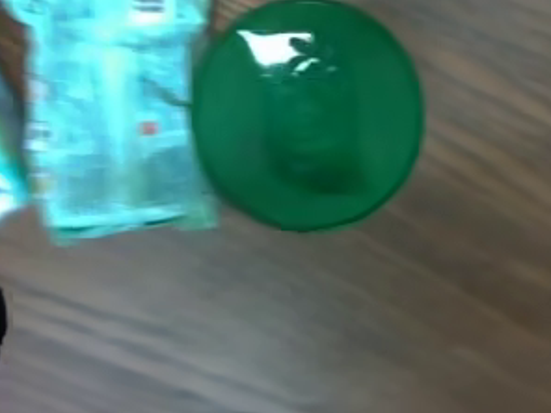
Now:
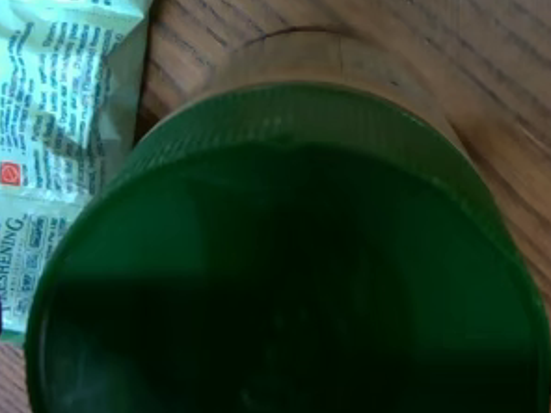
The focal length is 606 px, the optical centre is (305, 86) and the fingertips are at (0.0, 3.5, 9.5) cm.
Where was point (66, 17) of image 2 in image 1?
[163, 30]
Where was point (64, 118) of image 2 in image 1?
[173, 87]
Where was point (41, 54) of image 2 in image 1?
[154, 54]
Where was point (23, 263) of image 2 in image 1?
[166, 176]
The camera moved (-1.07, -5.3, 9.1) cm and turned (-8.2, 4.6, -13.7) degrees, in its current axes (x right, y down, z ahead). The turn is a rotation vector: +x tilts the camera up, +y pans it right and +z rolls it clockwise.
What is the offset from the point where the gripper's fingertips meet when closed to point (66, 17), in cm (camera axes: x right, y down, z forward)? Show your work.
In image 1: (163, 30)
Lens distortion: small
Without the rotation = (163, 30) rotated by (8.2, -4.6, 13.7) degrees = (135, -101)
Shift in y = -101 - 17 = -118 px
Pixels from centre = -101 - 86 = -187 px
Depth = (focal length * move down - pixels from centre * move ahead) / shift = (606 * (-5.3) - (-187) * 9.1) / (-118) = (-3211.8 - (-1701.7)) / (-118) = -1510.1 / (-118) = 12.8 cm
Right of the camera = (x - centre x) * depth / focal length = (66 - 305) * 12.8 / 606 = -5.0 cm
Down from the camera = (y - centre y) * depth / focal length = (17 - 86) * 12.8 / 606 = -1.5 cm
Offset = (right, down, depth) - fingertips = (-5.0, -1.5, 12.8) - (0.0, 3.5, 9.5) = (-5.0, -5.0, 3.3) cm
Is that point where the fingertips would close? no
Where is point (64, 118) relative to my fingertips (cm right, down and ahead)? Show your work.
In image 1: (173, 87)
Lens distortion: small
Without the rotation = (173, 87) rotated by (8.2, -4.6, 13.7) degrees = (133, -39)
Shift in y = -39 - 118 = -157 px
Pixels from centre = -39 - 86 = -125 px
Depth = (focal length * move down - pixels from centre * move ahead) / shift = (606 * (-5.3) - (-125) * 9.1) / (-157) = (-3211.8 - (-1137.5)) / (-157) = -2074.3 / (-157) = 13.2 cm
Right of the camera = (x - centre x) * depth / focal length = (64 - 305) * 13.2 / 606 = -5.2 cm
Down from the camera = (y - centre y) * depth / focal length = (118 - 86) * 13.2 / 606 = 0.7 cm
Offset = (right, down, depth) - fingertips = (-5.2, 0.7, 13.2) - (0.0, 3.5, 9.5) = (-5.2, -2.8, 3.7) cm
Is that point where the fingertips would close? no
